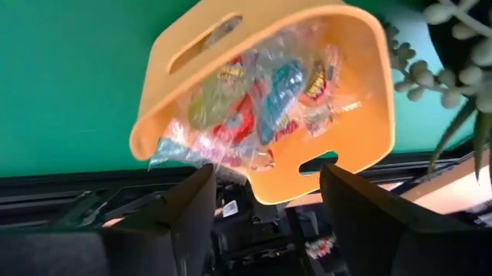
State whether the gripper appears to the left or right of the yellow basket near (359, 137) in the photo.

left

With the yellow basket near (359, 137) as the reference, is the plant near (472, 87) to its left or right in the image?

right

to bring the yellow basket near (359, 137) to the plant near (472, 87), closer to camera or farther from camera?

closer

Relative to where the yellow basket near (359, 137) is in the frame, is the plant near (472, 87) up or down?

up

